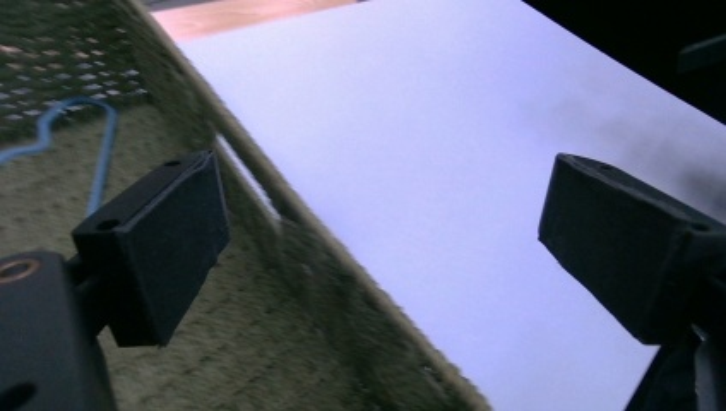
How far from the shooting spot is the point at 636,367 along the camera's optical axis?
0.271m

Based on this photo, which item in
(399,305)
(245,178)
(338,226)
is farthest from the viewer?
(338,226)

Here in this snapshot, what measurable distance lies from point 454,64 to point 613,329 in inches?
13.40

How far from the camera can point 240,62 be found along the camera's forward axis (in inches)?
15.32

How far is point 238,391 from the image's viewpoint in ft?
0.692

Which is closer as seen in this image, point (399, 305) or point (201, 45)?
point (399, 305)

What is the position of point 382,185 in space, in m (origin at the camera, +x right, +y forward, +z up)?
(0.017, 0.326, 0.018)

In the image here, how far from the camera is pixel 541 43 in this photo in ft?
1.820

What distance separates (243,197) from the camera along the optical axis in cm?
22.4

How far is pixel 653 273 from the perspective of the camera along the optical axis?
6.8 centimetres

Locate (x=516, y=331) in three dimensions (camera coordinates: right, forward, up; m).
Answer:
(0.111, 0.269, -0.091)

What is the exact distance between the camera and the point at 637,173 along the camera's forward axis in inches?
16.18

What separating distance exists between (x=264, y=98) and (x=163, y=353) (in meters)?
0.243

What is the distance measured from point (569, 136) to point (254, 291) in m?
0.385

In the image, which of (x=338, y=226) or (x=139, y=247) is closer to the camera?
(x=139, y=247)

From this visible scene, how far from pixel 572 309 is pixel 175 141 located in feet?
1.141

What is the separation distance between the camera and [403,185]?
1.086 feet

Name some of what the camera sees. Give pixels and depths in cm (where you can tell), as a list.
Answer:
- white bench (411, 154): 35.7 cm
- green basket (283, 334): 23.4 cm
- hanger (108, 142)
